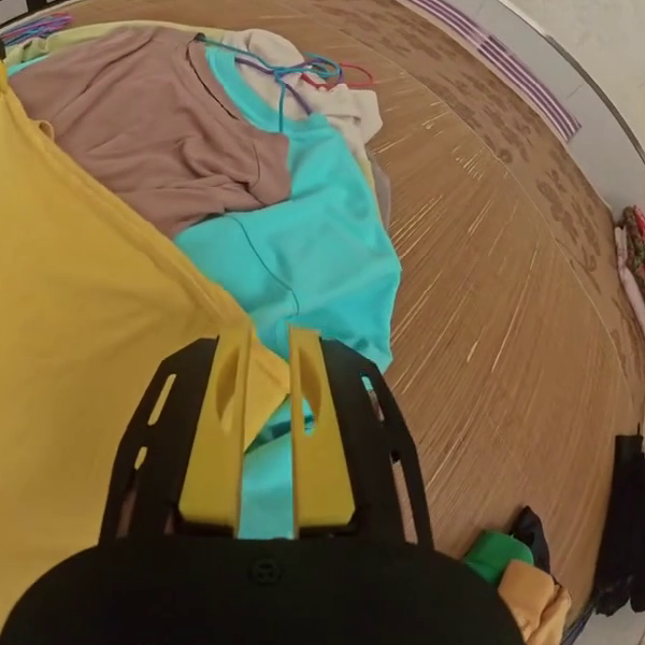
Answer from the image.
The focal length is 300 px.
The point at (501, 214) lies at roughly 53.5 cm from the camera.
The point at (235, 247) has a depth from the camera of 22.9 cm.
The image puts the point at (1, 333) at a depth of 13.8 cm.
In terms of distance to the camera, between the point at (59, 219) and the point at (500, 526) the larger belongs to the point at (500, 526).
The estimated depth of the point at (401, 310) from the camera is 35.4 cm.
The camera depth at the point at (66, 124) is 21.7 cm.
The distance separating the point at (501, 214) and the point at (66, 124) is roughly 70.9 cm.
